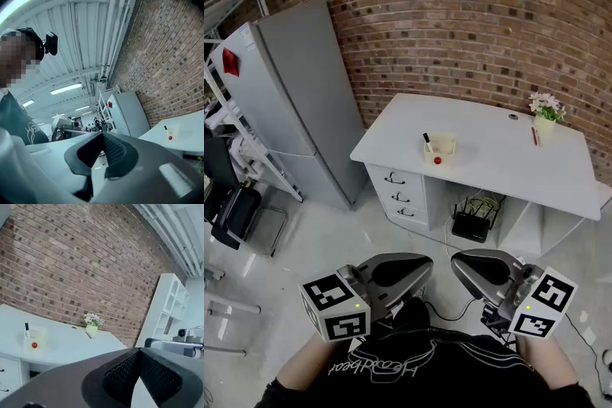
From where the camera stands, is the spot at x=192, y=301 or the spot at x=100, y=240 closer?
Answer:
the spot at x=100, y=240
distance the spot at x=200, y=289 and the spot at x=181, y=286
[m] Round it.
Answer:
0.9 m
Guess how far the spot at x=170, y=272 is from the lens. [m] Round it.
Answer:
1.6 m
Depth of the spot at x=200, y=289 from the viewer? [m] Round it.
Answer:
1.6 m
